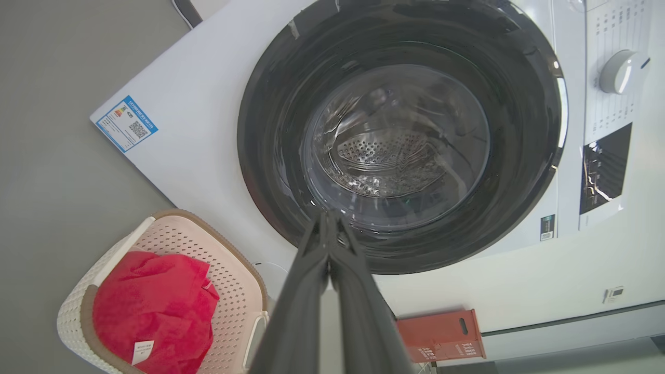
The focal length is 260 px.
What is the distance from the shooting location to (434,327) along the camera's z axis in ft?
4.201

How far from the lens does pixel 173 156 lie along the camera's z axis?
424 millimetres

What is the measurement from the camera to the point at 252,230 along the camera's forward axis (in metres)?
0.503

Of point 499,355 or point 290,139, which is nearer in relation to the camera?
point 290,139

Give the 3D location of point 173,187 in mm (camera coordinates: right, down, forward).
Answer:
(-290, 12, 462)

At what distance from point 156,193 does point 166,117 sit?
0.173 m

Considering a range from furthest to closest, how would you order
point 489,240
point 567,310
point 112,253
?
point 567,310 > point 489,240 > point 112,253

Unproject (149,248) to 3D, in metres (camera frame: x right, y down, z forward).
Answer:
(-0.293, 0.110, 0.403)

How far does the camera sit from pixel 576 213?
434mm

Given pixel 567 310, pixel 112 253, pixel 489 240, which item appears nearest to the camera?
pixel 112 253

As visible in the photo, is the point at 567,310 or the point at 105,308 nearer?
the point at 105,308

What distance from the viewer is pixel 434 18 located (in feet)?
0.876

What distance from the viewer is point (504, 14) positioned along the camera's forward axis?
10.16 inches

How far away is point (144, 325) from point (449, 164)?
510 millimetres

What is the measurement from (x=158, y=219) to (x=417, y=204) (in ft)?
1.414

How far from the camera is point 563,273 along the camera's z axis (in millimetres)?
1048

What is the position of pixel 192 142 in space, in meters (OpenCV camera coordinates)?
(-0.223, -0.062, 0.404)

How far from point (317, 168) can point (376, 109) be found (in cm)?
13.5

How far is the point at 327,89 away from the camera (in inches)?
13.50

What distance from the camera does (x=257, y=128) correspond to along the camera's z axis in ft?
1.176

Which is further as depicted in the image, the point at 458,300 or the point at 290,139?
the point at 458,300

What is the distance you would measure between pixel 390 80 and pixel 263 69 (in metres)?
0.168

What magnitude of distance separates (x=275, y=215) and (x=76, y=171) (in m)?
0.309
